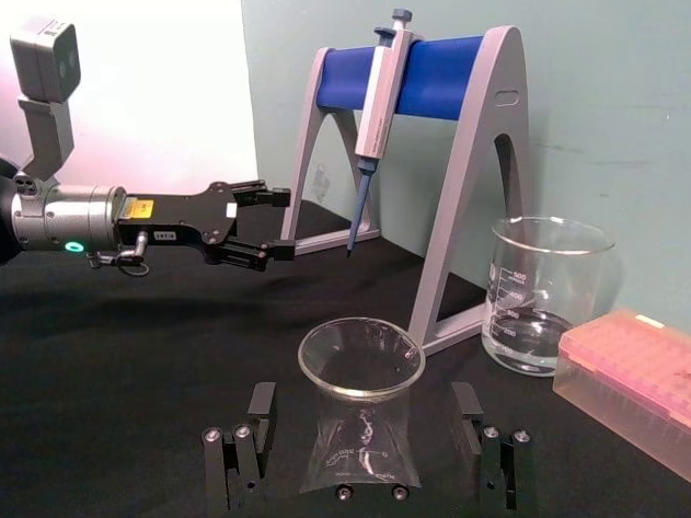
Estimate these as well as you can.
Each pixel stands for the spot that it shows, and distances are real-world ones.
Question: How far is point 513,242 from point 626,216?
Answer: 11.5 centimeters

Question: In three-dimensional space, how far apart are point 221,196 and point 613,459?
Answer: 36.8 centimeters

Question: How far from the camera would you say point 626,216 is?
Answer: 36.4 centimeters

